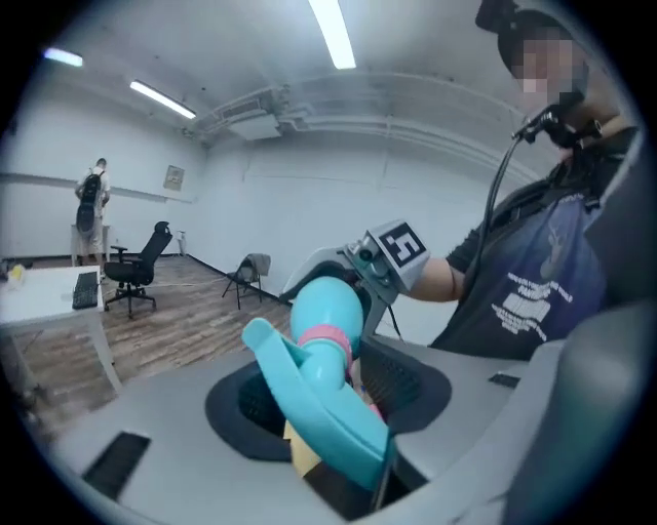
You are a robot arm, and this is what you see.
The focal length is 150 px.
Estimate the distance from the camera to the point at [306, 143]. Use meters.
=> 2.59 m
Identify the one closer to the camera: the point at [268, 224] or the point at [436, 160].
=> The point at [436, 160]
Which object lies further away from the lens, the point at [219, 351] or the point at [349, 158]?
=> The point at [349, 158]
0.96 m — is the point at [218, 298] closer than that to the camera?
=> No
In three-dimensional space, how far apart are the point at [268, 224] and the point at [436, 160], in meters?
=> 3.26 m
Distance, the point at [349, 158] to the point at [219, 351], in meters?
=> 3.33 m
